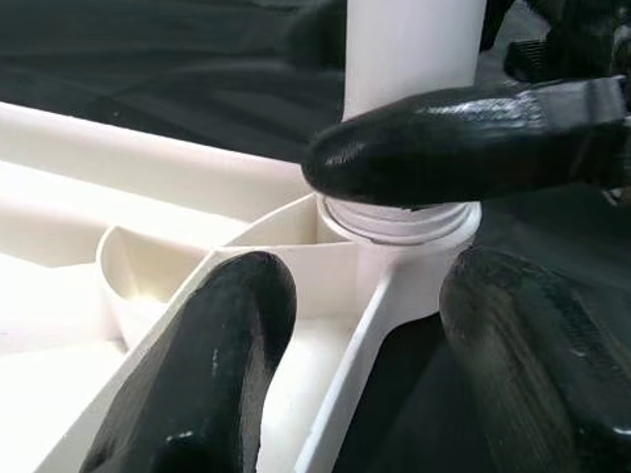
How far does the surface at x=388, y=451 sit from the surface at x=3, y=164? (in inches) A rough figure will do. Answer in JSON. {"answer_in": 7}
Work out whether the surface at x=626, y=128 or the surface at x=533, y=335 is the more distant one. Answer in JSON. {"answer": "surface at x=626, y=128"}
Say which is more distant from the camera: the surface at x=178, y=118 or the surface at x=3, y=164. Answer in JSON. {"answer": "surface at x=178, y=118"}
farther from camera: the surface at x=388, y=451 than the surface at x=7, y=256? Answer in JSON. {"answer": false}
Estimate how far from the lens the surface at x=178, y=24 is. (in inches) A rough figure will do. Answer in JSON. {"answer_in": 13}
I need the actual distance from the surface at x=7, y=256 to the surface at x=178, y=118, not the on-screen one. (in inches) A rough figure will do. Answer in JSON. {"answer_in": 4}
